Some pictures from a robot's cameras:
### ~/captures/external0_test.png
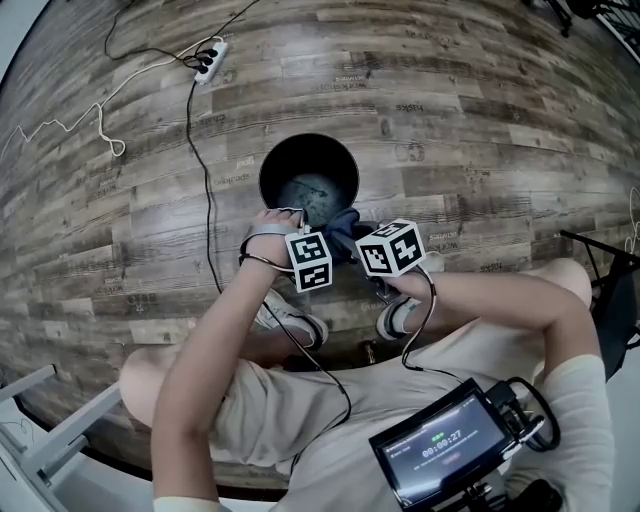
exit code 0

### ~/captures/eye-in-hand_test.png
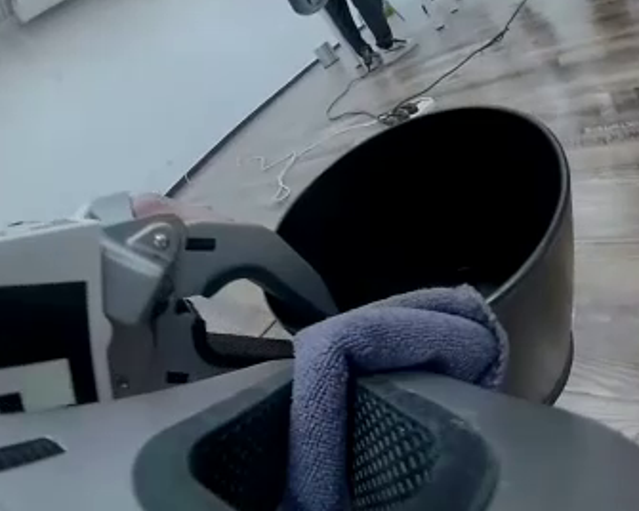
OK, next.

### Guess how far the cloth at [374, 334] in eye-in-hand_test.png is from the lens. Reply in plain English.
Estimated at 94 millimeters.

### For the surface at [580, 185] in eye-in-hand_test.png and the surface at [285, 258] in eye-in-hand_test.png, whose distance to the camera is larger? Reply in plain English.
Probably the surface at [580, 185] in eye-in-hand_test.png.

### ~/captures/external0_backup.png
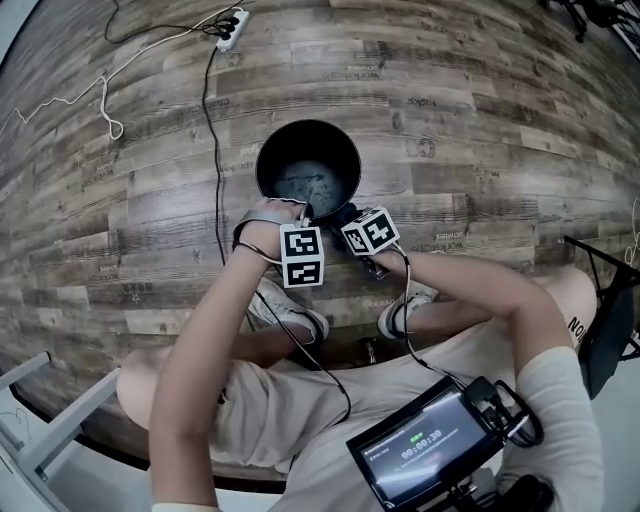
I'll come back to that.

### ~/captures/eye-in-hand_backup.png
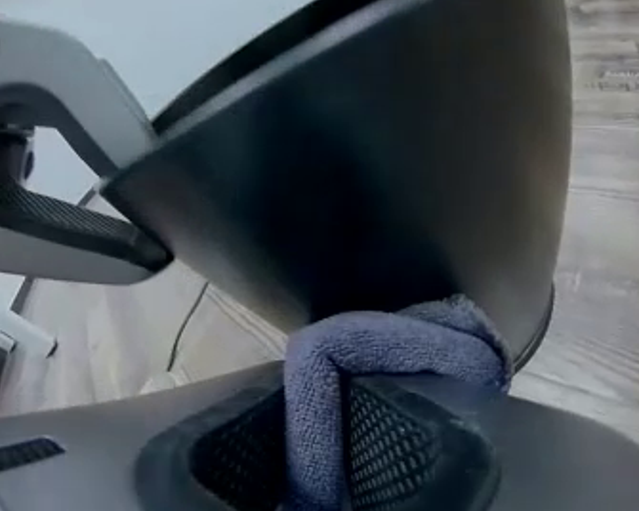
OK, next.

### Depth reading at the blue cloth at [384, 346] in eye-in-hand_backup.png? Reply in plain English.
Its depth is about 93 millimeters.

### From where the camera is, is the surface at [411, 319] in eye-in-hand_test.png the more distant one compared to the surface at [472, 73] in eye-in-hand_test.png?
No.

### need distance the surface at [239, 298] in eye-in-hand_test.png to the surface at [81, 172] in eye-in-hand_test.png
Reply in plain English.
3209 millimeters

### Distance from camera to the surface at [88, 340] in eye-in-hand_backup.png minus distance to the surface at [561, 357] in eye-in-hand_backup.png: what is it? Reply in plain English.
The surface at [88, 340] in eye-in-hand_backup.png sits 443 millimeters further back.

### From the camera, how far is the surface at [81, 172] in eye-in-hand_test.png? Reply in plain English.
About 2583 millimeters.

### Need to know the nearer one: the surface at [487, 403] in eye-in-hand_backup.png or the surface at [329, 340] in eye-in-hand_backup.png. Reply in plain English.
It looks like the surface at [487, 403] in eye-in-hand_backup.png is nearer.

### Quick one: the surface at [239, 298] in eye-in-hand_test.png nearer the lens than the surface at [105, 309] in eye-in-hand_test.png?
No.

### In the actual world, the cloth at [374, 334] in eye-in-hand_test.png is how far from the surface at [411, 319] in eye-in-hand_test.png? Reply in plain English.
Roughly 15 millimeters in a straight line.

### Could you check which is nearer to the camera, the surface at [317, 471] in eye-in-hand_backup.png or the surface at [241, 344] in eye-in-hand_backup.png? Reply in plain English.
The closer one is the surface at [317, 471] in eye-in-hand_backup.png.

